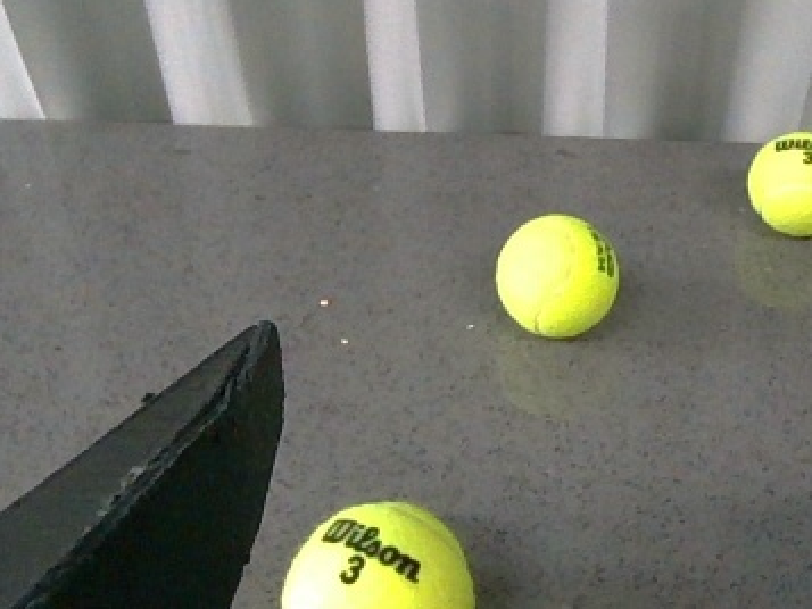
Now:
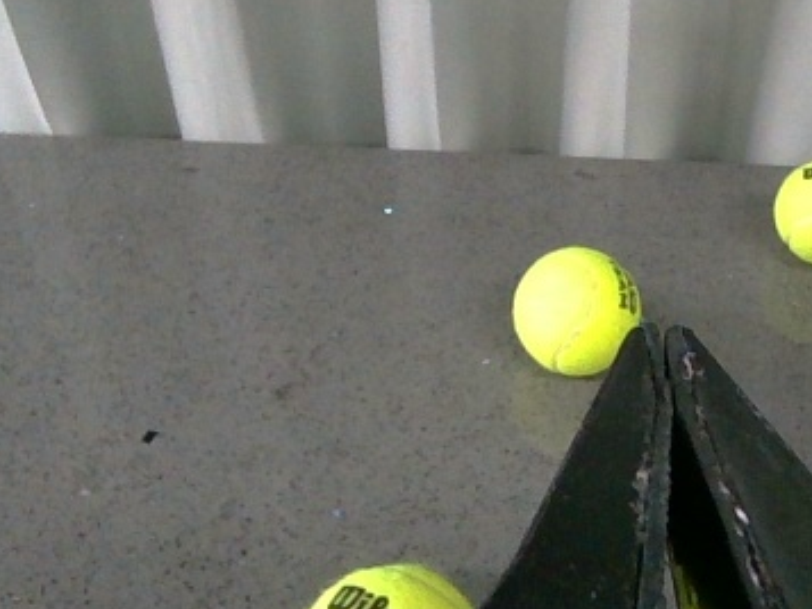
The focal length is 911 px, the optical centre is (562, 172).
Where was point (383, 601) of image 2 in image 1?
[374, 531]
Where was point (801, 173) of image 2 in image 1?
[773, 146]
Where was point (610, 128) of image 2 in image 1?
[590, 108]
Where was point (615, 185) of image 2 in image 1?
[595, 163]
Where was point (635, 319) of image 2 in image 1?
[613, 282]
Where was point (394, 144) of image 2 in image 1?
[381, 126]
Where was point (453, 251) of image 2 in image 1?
[439, 225]
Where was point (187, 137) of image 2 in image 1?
[179, 121]
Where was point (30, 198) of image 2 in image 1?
[26, 180]
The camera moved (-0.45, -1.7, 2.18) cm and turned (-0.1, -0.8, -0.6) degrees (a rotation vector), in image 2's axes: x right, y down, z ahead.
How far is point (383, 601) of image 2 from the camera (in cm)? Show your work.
Same point in image 1: (374, 531)
Lens distortion: small
With the camera's turn undone = (374, 531) rotated by (0.1, 0.8, 0.6) degrees = (384, 526)
Parallax in y = 526 - 601 = -75 px
Pixels from centre = 526 - 172 = 354 px
Depth = (focal length * move down - pixels from centre * move ahead) / parallax = (911 * (-1.7) - 354 * 2.18) / (-75) = (-1548.7 - 771.72) / (-75) = -2320.42 / (-75) = 30.9 cm
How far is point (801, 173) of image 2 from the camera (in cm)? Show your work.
Same point in image 1: (773, 146)
Lens distortion: small
With the camera's turn undone = (773, 146) rotated by (0.1, 0.8, 0.6) degrees = (787, 147)
Parallax in y = 147 - 173 = -26 px
Pixels from centre = 147 - 172 = -25 px
Depth = (focal length * move down - pixels from centre * move ahead) / parallax = (911 * (-1.7) - (-25) * 2.18) / (-26) = (-1548.7 - (-54.5)) / (-26) = -1494.2 / (-26) = 57.5 cm
